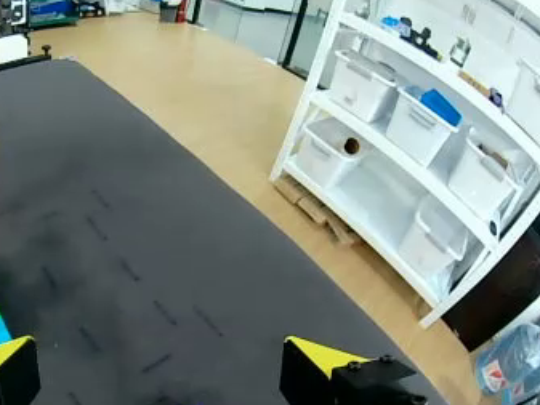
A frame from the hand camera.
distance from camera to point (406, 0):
1.44 m
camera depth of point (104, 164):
0.46 m
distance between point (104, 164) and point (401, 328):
1.41 m
